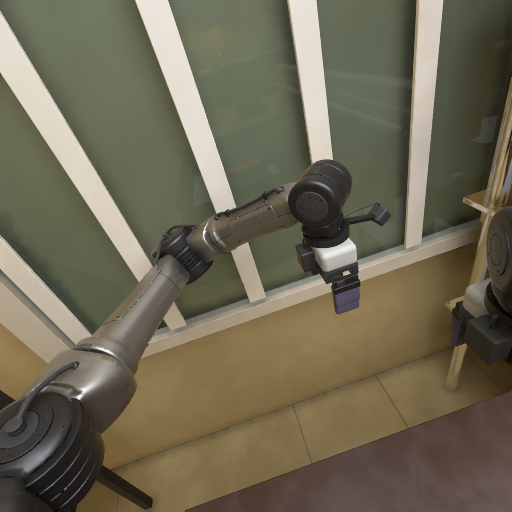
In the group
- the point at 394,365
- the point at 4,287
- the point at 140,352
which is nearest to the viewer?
the point at 140,352

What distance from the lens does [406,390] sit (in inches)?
48.94

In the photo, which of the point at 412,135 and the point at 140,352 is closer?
the point at 140,352

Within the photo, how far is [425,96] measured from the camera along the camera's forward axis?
0.641 m

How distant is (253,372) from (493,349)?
0.964 m

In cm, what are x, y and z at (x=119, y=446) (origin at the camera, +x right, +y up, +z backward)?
(-56.7, -79.1, -121.3)

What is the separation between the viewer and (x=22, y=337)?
75.0 cm

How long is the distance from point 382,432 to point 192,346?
0.824 meters

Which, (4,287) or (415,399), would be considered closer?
(4,287)

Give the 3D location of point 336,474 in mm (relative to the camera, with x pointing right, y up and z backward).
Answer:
(124, -336, -449)

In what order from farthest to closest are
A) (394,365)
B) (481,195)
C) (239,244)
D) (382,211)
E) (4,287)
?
1. (394,365)
2. (481,195)
3. (4,287)
4. (239,244)
5. (382,211)

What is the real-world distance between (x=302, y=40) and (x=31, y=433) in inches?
27.27

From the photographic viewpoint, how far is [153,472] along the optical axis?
1241 millimetres

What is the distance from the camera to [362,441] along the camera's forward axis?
113.8 cm

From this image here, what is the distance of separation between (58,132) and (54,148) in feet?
0.104

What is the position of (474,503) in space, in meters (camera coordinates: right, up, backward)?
(0.289, -0.328, -0.387)

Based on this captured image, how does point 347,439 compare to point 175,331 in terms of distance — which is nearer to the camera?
point 175,331

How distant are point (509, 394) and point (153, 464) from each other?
53.15 inches

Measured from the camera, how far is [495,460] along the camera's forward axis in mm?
415

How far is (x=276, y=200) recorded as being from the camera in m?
0.421

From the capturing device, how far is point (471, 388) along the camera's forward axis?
118.7cm

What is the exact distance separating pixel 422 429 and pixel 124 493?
42.58 inches

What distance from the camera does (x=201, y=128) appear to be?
58.2 cm
